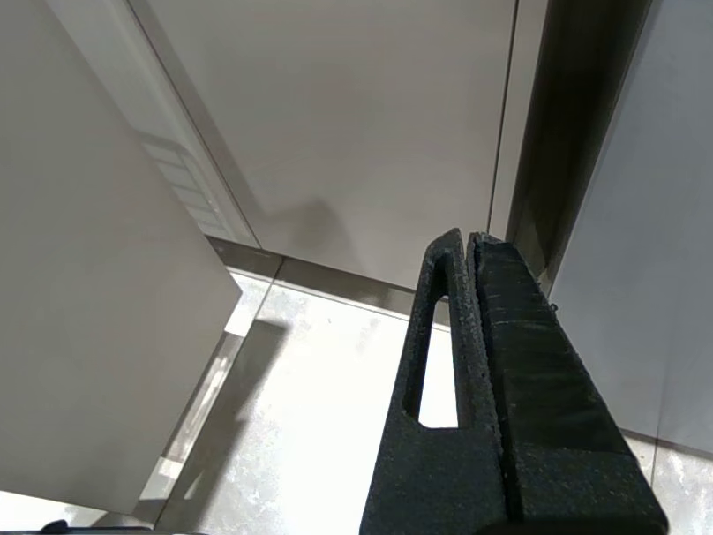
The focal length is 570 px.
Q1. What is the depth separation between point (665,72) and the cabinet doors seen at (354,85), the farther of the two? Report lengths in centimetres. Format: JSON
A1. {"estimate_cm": 20.7}

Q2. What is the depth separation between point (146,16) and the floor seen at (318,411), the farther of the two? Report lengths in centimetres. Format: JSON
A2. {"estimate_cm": 30.7}

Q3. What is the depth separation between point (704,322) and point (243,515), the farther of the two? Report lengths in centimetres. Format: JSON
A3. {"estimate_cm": 35.5}

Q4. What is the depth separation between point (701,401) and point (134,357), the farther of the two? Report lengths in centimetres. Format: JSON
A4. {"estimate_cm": 11.3}

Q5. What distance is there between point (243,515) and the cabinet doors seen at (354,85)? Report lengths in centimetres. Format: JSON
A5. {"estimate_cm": 56.6}

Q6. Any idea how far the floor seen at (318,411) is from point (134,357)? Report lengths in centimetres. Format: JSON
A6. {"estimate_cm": 26.9}

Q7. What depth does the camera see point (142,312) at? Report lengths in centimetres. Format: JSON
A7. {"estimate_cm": 60.4}

